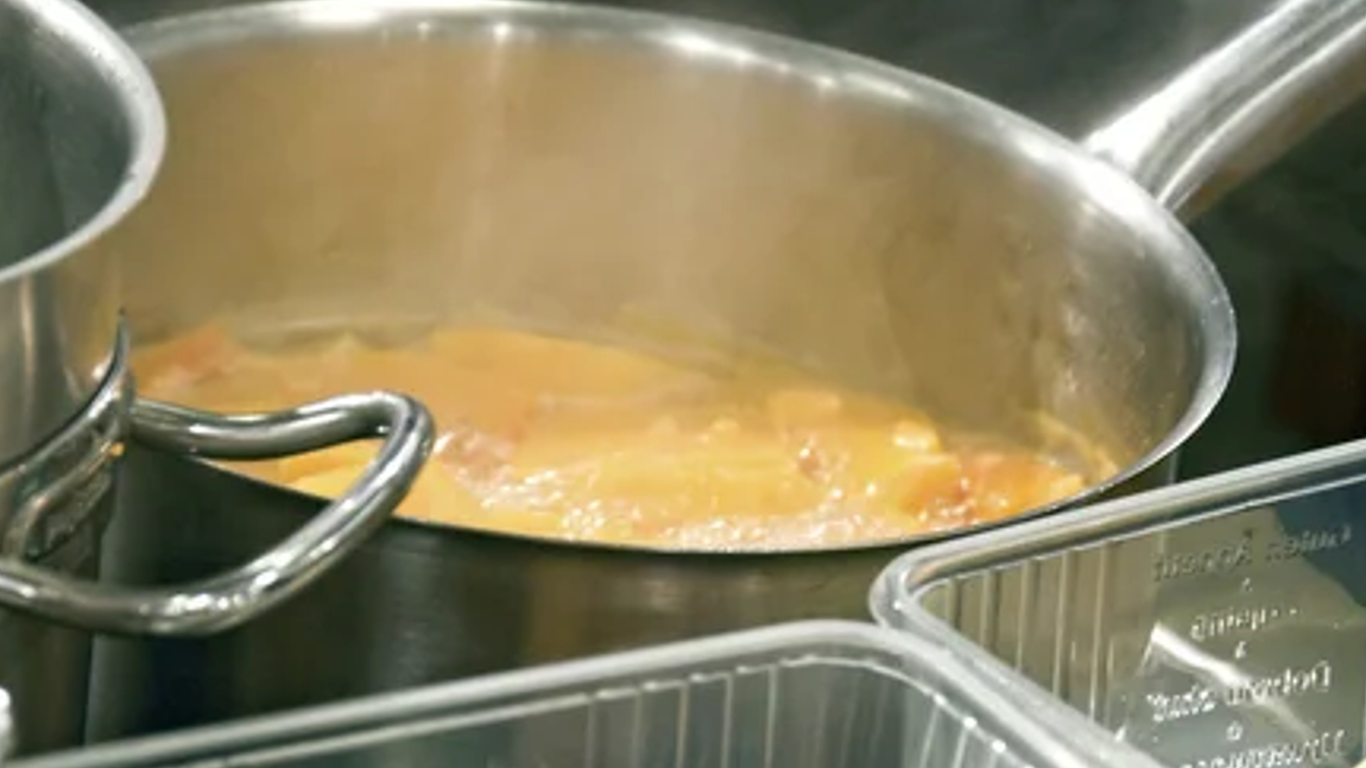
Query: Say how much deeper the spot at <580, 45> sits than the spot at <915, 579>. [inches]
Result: 9.2 inches
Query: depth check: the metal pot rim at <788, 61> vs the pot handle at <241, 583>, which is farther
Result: the metal pot rim
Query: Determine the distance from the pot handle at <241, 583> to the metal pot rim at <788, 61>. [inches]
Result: 12.5 inches
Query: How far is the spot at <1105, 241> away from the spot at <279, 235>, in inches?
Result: 7.3 inches
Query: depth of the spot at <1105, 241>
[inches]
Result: 34.7 inches
